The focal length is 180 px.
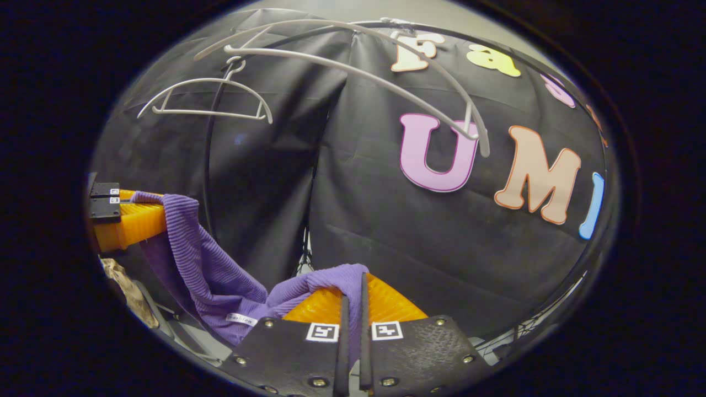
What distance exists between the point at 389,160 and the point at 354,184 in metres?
0.172

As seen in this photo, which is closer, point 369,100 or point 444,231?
point 444,231

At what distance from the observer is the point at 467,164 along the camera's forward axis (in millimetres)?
468

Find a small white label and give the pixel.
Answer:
[240, 318]

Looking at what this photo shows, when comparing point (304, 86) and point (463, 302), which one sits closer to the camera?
point (463, 302)

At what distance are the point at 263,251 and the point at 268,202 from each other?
25.5cm

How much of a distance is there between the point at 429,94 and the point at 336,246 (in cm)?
78.9

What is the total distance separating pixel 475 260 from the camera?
452 millimetres

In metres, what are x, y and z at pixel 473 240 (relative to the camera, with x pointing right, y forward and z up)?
(0.381, 0.462, -0.138)

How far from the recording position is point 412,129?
0.567 m

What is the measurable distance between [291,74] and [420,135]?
57.2cm

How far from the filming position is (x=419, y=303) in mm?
554

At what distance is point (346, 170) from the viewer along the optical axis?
71.4cm

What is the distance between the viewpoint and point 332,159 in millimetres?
744

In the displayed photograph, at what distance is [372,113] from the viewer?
0.630m

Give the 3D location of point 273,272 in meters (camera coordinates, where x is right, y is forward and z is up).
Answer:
(-0.382, 0.712, -0.374)

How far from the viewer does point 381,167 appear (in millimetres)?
637

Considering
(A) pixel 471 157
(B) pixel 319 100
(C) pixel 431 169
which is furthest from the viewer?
(B) pixel 319 100
